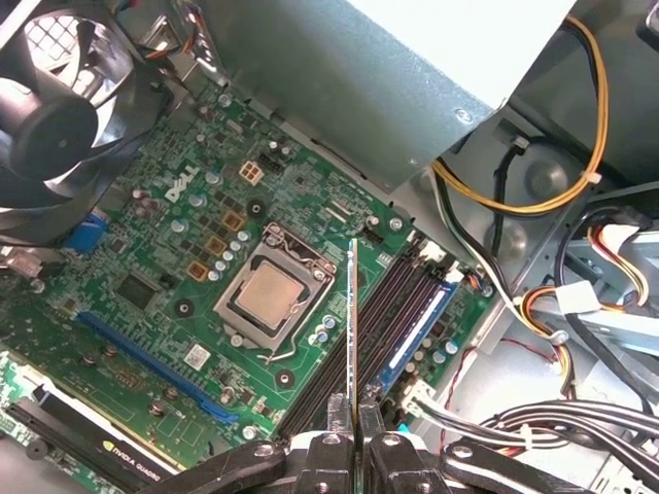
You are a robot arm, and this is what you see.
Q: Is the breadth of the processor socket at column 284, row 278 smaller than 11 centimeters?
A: yep
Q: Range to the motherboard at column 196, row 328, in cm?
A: Its depth is about 24.9 centimeters.
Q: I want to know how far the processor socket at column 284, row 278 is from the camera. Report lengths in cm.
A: It's roughly 24.7 centimeters from the lens.
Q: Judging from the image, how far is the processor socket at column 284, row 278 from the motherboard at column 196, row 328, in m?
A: I'd say 0.063 meters.
